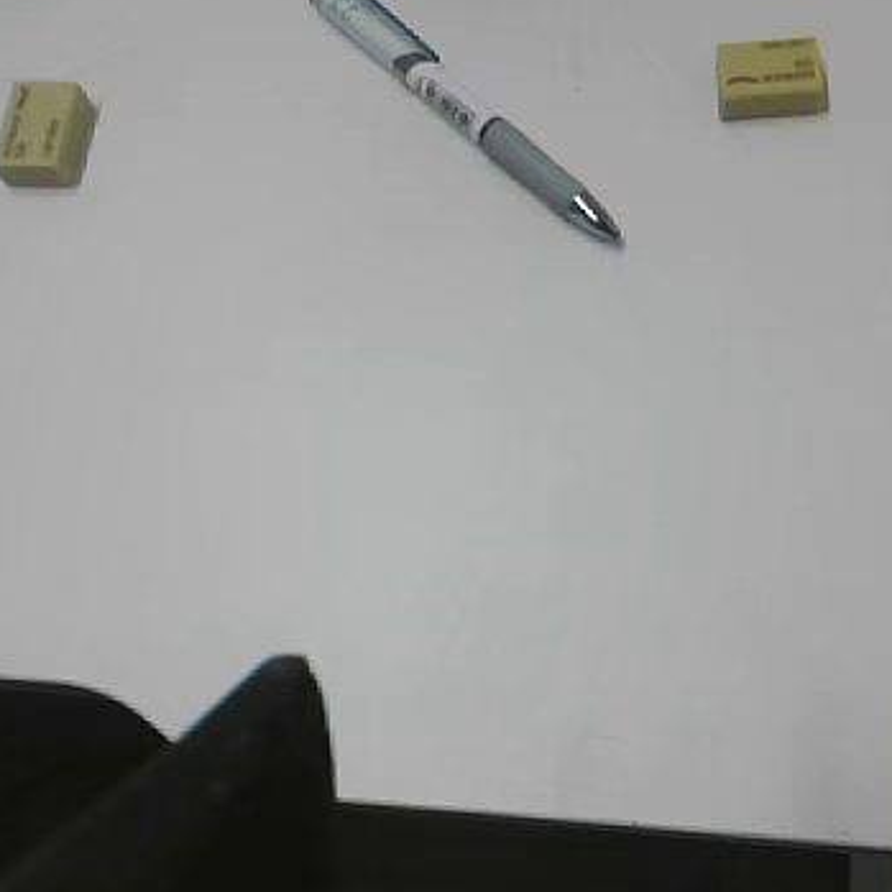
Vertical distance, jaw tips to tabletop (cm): 19.9
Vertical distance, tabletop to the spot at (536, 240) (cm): 0.0
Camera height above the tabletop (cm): 32.1
